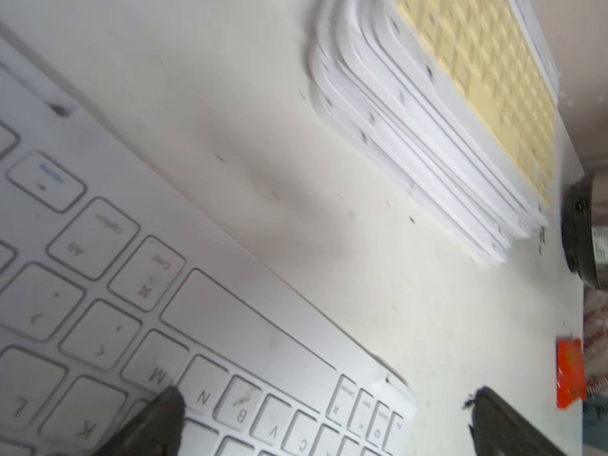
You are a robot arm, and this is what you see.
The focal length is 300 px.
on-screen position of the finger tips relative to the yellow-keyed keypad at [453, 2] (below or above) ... below
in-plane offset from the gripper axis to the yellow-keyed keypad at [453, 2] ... right by 0.064 meters; up by 0.115 meters
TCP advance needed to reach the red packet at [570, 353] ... 0.214 meters
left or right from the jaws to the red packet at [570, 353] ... right
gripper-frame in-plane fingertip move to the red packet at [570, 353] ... right by 0.313 meters; down by 0.216 meters
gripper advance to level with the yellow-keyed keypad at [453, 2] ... 0.120 meters
